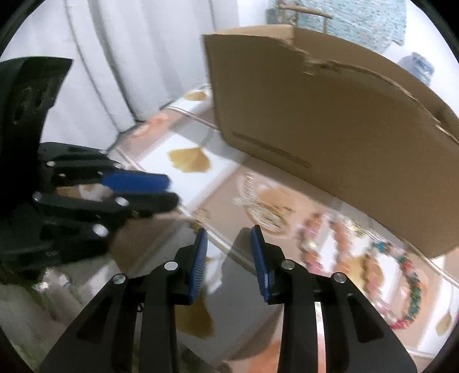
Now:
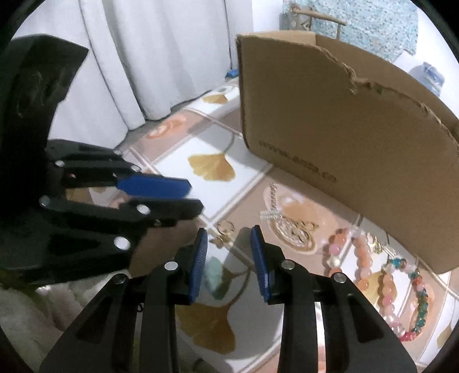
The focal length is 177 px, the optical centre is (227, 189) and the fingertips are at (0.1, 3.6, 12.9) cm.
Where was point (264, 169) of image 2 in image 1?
[240, 159]
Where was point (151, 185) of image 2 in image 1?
[134, 180]
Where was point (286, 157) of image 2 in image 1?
[260, 146]
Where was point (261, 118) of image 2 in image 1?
[232, 110]
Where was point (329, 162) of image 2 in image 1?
[303, 149]
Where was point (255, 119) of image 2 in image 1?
[227, 111]
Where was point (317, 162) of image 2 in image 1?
[290, 149]
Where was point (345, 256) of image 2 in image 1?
[322, 239]
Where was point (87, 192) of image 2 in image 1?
[76, 190]
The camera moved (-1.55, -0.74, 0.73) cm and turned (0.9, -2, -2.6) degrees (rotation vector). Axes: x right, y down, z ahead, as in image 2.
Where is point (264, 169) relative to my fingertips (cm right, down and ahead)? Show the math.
In image 1: (240, 159)
Lens distortion: small
Without the rotation = (240, 159) rotated by (-0.9, 2, 2.6) degrees = (247, 163)
Disparity in x = 247 - 264 = -17 px
Pixels from centre = 247 - 227 = 20 px
Depth = (focal length * move right - pixels from centre * move ahead) / disparity = (177 * (-1.55) - 20 * 0.73) / (-17) = (-274.35 - 14.6) / (-17) = -288.95 / (-17) = 17.0 cm
Right of the camera = (x - centre x) * depth / focal length = (264 - 227) * 17.0 / 177 = 3.6 cm
Down from the camera = (y - centre y) * depth / focal length = (169 - 189) * 17.0 / 177 = -1.9 cm
Offset = (right, down, depth) - fingertips = (3.6, -1.9, 17.0) - (0.1, 3.6, 12.9) = (3.5, -5.5, 4.1) cm
If I closed now, would that point be between the fingertips? no
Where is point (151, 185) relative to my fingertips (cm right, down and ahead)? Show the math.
In image 1: (134, 180)
Lens distortion: too large to triangulate
Depth by eye ≈ 12.5 cm
Right of the camera ≈ -5.8 cm
Down from the camera ≈ -0.3 cm
Offset = (right, down, depth) - fingertips = (-5.8, -0.3, 12.5) - (0.1, 3.6, 12.9) = (-5.9, -3.9, -0.4) cm
If I closed now, would that point be between the fingertips? no
